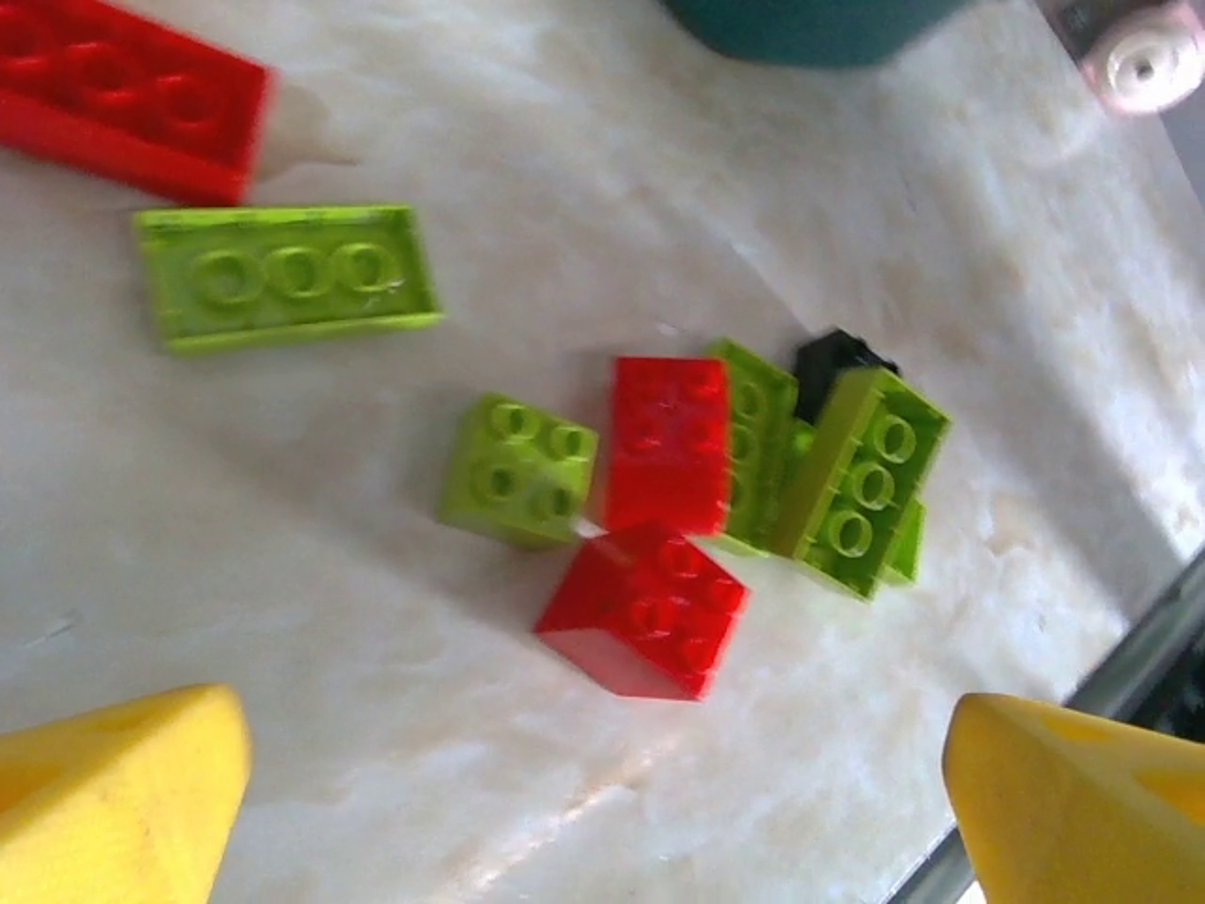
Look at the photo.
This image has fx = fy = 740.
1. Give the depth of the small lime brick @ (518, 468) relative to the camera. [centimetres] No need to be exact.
18 centimetres
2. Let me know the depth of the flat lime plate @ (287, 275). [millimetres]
175 millimetres
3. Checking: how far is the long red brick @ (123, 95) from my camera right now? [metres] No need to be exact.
0.16 metres
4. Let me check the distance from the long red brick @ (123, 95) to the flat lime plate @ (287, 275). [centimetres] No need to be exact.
5 centimetres
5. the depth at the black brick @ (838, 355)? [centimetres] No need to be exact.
25 centimetres
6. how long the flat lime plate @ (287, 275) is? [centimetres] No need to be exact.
6 centimetres
